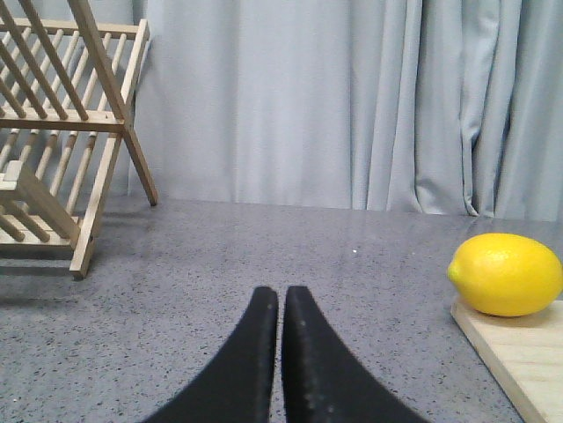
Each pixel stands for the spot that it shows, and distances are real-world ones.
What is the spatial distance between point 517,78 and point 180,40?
0.519 meters

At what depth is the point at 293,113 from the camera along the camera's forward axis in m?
0.697

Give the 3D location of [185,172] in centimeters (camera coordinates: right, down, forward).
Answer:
(-16.1, -3.6, 72.1)

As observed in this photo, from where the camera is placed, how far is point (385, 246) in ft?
1.818

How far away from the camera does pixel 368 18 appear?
668mm

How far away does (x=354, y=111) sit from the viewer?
0.703 meters

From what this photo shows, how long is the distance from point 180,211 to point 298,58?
0.298 metres

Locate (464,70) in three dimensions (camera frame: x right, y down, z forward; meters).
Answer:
(0.273, -0.184, 0.652)

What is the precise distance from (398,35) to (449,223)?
11.53 inches

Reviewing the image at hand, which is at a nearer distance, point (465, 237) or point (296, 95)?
point (465, 237)

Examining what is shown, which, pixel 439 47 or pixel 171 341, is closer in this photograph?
pixel 171 341

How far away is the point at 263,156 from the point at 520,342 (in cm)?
48.6

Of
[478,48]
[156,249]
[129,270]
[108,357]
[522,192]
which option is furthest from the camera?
[522,192]

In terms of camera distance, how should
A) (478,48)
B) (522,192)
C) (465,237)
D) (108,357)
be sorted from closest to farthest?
(108,357) → (465,237) → (478,48) → (522,192)

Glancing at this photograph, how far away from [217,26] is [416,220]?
0.425m

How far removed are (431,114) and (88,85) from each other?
1.637ft

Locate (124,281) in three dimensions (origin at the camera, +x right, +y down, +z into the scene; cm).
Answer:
(-15.2, 8.5, 42.2)

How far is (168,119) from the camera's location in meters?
0.695

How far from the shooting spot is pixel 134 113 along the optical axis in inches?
27.31

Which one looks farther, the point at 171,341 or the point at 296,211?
the point at 296,211

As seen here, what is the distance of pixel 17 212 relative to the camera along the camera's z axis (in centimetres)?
36.6

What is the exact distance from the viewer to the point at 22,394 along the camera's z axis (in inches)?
10.46

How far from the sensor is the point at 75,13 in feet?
1.226
